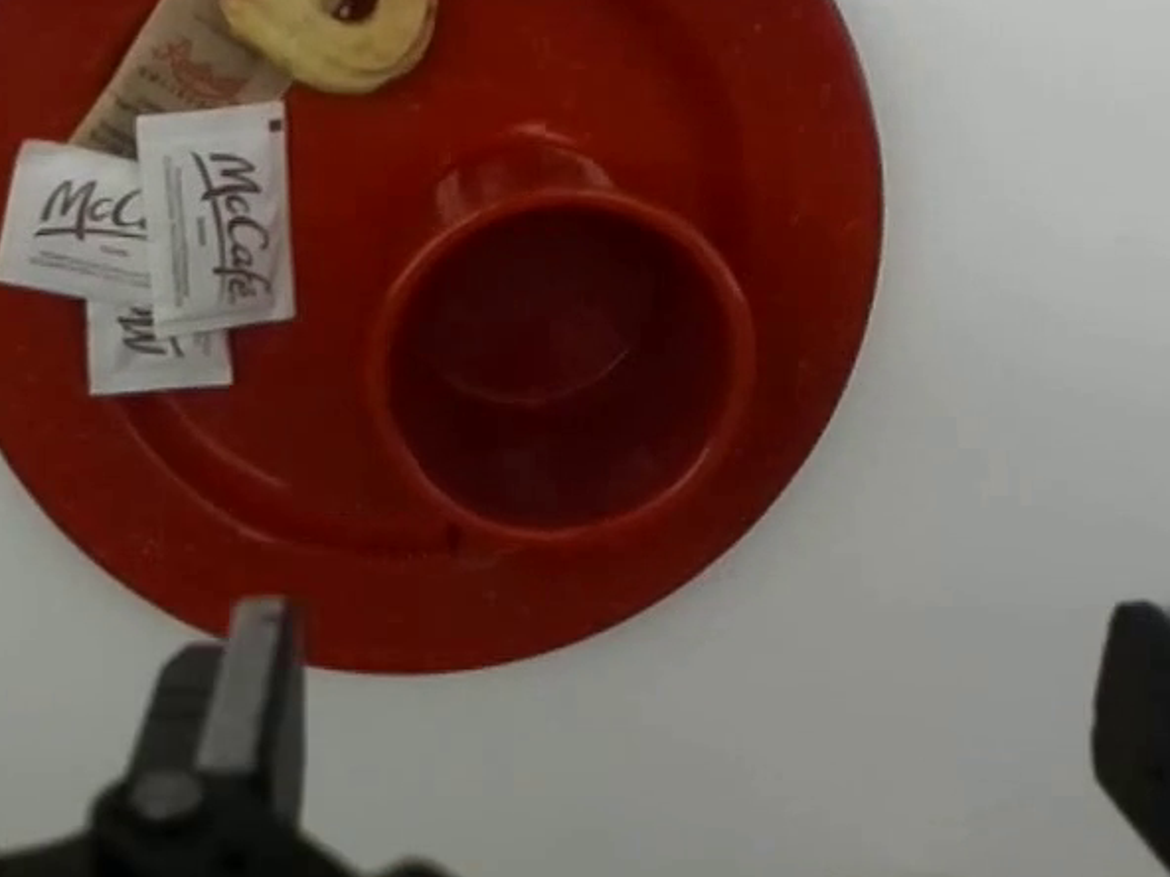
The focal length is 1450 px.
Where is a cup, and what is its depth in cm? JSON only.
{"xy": [564, 324], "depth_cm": 41.9}
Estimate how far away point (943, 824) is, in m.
0.499
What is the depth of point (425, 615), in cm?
45.3
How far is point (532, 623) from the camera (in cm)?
45.5
